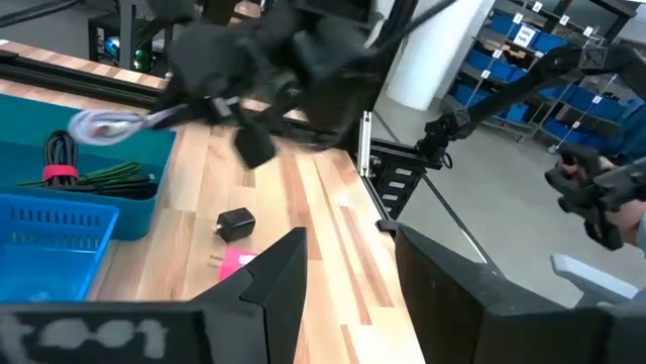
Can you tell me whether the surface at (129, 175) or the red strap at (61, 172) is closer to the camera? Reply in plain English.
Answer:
Closer: the red strap at (61, 172)
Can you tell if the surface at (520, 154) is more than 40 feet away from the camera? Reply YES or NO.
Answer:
NO
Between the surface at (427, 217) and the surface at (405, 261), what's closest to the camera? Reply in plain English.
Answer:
The surface at (405, 261), I think.
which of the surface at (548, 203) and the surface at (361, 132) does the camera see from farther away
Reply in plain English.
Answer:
The surface at (548, 203) is further away.
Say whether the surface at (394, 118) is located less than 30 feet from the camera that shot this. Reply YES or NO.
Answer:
YES
